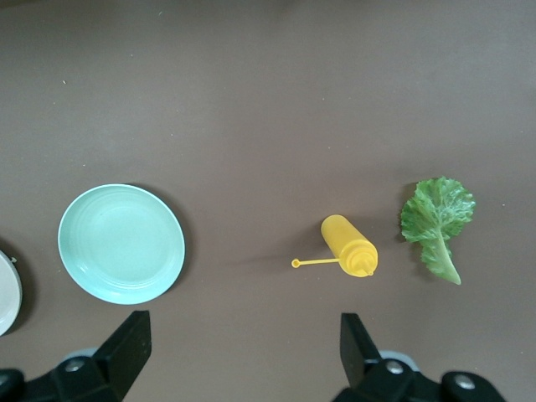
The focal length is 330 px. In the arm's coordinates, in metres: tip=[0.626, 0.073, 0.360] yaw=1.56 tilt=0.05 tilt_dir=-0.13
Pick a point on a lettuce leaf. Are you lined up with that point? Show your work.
Lettuce leaf: at (436, 213)
Spot straight below the gripper: (262, 203)
Offset right in the image ≈ 0.274 m
Offset up in the image ≈ -0.016 m
Image right, in the arm's axes = (cos(yaw), sin(yaw)) = (cos(1.56), sin(1.56)) = (0.011, 1.000)
Image up, in the arm's axes = (-sin(yaw), cos(yaw)) = (-1.000, 0.011)
Move = offset right · image right + offset up · image up = 0.274 · (0.011, 1.000) + (-0.016) · (-1.000, 0.011) = (0.019, 0.274) m
Target = tip + move = (0.626, 0.073) + (0.019, 0.274) = (0.645, 0.347) m
Length of the move = √(0.019² + 0.274²) = 0.275 m
Lined up (within 0.02 m)? 0.275 ≥ 0.02, so no
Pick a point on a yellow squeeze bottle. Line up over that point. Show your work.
Yellow squeeze bottle: at (356, 255)
Spot straight below the gripper: (262, 203)
Offset right in the image ≈ 0.114 m
Offset up in the image ≈ -0.039 m
Image right, in the arm's axes = (cos(yaw), sin(yaw)) = (cos(1.56), sin(1.56)) = (0.011, 1.000)
Image up, in the arm's axes = (-sin(yaw), cos(yaw)) = (-1.000, 0.011)
Move = offset right · image right + offset up · image up = 0.114 · (0.011, 1.000) + (-0.039) · (-1.000, 0.011) = (0.040, 0.114) m
Target = tip + move = (0.626, 0.073) + (0.040, 0.114) = (0.666, 0.187) m
Length of the move = √(0.040² + 0.114²) = 0.121 m
Lined up before moving (within 0.02 m)? 0.121 ≥ 0.02, so no
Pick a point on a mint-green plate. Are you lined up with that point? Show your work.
Mint-green plate: at (120, 236)
Spot straight below the gripper: (262, 203)
Offset right in the image ≈ -0.231 m
Offset up in the image ≈ -0.053 m
Image right, in the arm's axes = (cos(yaw), sin(yaw)) = (cos(1.56), sin(1.56)) = (0.011, 1.000)
Image up, in the arm's axes = (-sin(yaw), cos(yaw)) = (-1.000, 0.011)
Move = offset right · image right + offset up · image up = -0.231 · (0.011, 1.000) + (-0.053) · (-1.000, 0.011) = (0.050, -0.232) m
Target = tip + move = (0.626, 0.073) + (0.050, -0.232) = (0.676, -0.159) m
Length of the move = √(0.050² + (-0.232)²) = 0.237 m
Lined up (within 0.02 m)? 0.237 ≥ 0.02, so no
